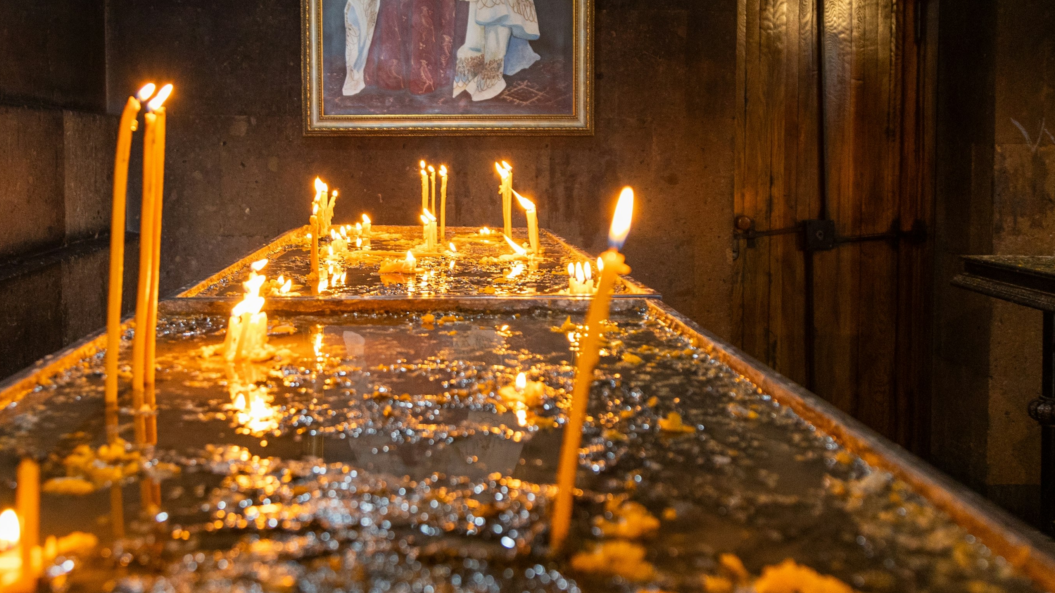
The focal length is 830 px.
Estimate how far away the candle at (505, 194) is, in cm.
326.2
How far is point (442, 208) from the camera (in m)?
3.309
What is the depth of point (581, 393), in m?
0.812
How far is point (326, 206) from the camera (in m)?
3.350
